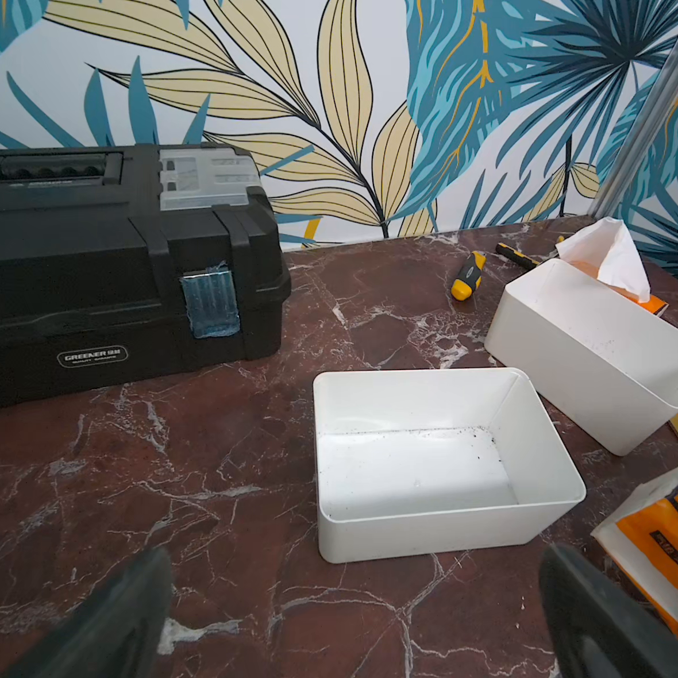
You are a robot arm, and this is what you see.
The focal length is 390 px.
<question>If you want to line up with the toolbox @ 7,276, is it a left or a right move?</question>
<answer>left</answer>
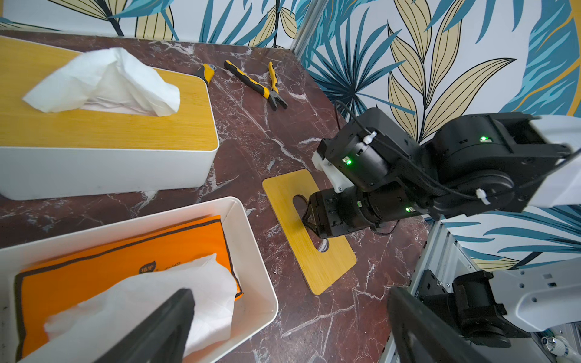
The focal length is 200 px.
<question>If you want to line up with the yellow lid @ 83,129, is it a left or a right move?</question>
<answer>left</answer>
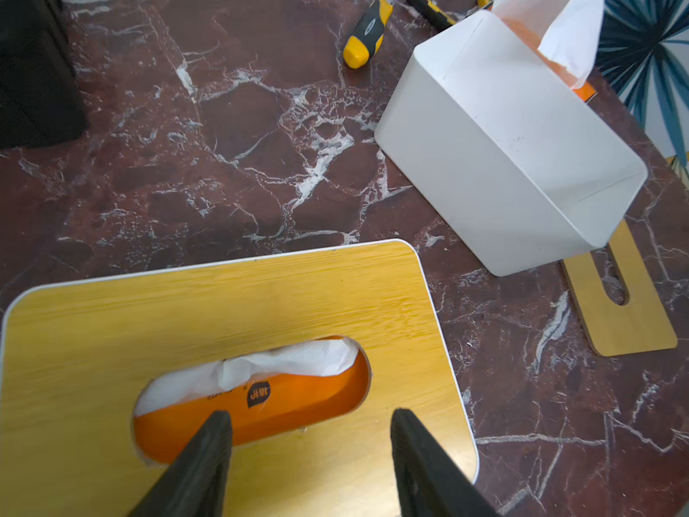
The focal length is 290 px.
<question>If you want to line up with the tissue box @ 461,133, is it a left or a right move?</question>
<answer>right</answer>
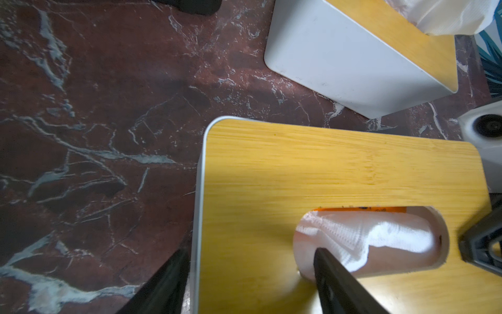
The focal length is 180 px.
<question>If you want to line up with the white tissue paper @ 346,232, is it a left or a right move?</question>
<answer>right</answer>
